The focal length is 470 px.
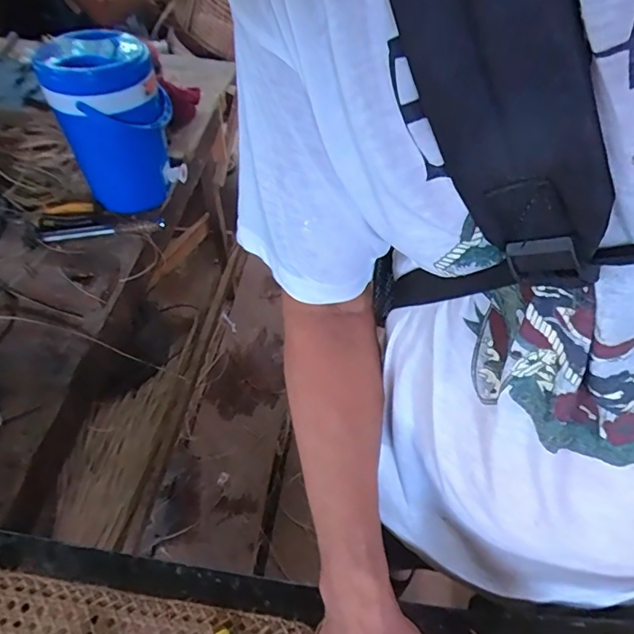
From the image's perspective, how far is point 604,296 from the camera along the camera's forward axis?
200mm

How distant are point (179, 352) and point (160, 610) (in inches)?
40.38

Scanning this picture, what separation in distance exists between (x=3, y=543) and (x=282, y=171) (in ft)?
1.428

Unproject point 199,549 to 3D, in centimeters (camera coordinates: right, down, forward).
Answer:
(-28.0, 55.4, 112.4)

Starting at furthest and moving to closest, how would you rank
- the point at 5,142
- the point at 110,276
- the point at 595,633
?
the point at 5,142 → the point at 110,276 → the point at 595,633

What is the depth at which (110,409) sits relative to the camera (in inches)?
50.09

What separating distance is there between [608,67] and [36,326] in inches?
30.10

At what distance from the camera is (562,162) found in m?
0.162

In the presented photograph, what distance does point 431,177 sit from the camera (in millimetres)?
207

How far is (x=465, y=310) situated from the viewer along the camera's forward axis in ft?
0.920

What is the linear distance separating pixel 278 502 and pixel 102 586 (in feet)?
2.712

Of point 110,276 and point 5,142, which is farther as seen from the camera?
point 5,142

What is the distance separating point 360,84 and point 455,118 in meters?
0.044

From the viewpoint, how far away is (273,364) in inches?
55.92

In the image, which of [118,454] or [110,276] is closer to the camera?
[110,276]

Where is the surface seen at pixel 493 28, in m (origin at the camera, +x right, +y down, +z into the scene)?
(0.057, -0.094, 0.153)

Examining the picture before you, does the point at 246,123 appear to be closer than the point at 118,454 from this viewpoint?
Yes

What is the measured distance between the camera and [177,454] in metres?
1.267

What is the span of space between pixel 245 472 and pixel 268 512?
0.117m

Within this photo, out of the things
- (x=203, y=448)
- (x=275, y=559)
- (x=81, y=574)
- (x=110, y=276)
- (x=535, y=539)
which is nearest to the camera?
(x=535, y=539)

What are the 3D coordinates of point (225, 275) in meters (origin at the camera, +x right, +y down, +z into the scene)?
(-0.280, -0.127, 1.435)

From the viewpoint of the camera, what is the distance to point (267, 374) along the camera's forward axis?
4.598 feet

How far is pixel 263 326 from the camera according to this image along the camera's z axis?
1511 millimetres
